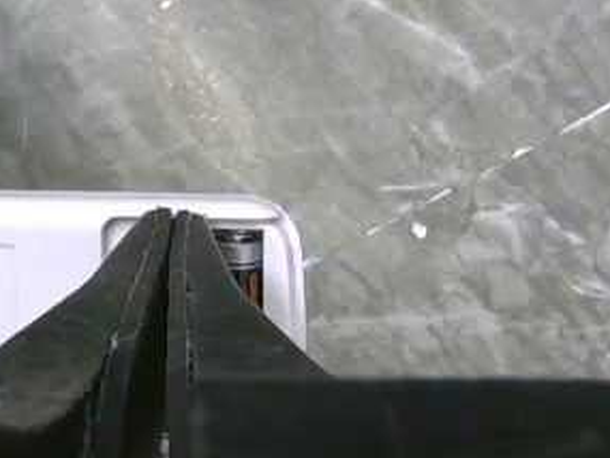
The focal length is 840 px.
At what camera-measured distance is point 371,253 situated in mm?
355

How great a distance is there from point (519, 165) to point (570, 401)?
1.125 feet

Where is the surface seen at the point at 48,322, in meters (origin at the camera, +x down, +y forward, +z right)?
(0.011, 0.095, -0.029)

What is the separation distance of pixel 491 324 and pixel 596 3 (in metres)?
0.150

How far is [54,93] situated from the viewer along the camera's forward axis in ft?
1.112

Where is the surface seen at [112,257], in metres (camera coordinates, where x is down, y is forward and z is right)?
(0.004, 0.118, -0.027)

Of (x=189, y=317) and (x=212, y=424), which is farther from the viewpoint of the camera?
(x=189, y=317)

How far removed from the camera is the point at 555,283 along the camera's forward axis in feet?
1.201

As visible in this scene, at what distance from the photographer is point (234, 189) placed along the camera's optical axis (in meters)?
0.348

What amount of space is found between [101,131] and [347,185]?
105 millimetres

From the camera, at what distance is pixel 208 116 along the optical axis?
34.9 centimetres

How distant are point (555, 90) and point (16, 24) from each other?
0.234 m

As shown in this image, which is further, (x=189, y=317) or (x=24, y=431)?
(x=189, y=317)

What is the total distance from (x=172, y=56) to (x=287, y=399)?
1.077 ft

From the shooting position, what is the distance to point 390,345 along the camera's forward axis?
352 millimetres

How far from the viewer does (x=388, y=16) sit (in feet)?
1.200

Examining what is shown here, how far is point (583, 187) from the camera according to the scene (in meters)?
0.372

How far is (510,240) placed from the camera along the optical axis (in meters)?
0.365

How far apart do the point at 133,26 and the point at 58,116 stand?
0.050 metres

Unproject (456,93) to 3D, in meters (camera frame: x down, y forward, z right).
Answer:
(-0.059, 0.367, 0.064)
